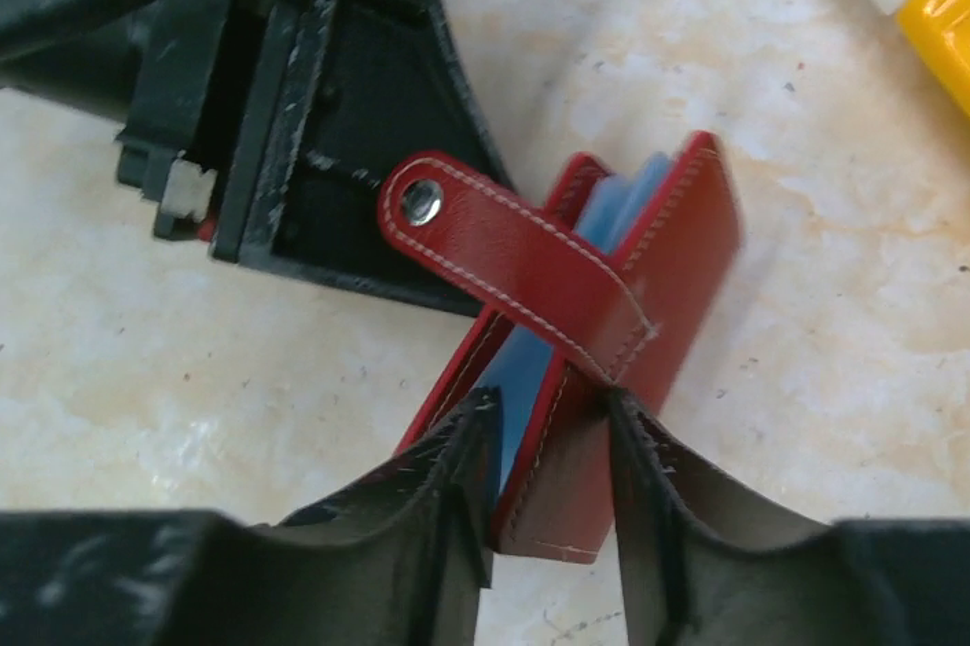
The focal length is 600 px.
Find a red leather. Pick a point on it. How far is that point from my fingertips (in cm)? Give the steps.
Where the fingertips would meet: at (551, 402), depth ≈ 14.9 cm
Red leather: at (617, 305), depth ≈ 12.9 cm
Forward = object depth − fingertip depth = 12.9 − 14.9 = -2.0 cm
Right of the fingertips ≈ 1.5 cm
Down from the fingertips ≈ -2.4 cm
Distance = √(forward² + right² + down²) = √((-2.0)² + 1.5² + (-2.4)²) = 3.5 cm
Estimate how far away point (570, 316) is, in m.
0.120
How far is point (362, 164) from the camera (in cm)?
12.5
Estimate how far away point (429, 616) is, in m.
0.080
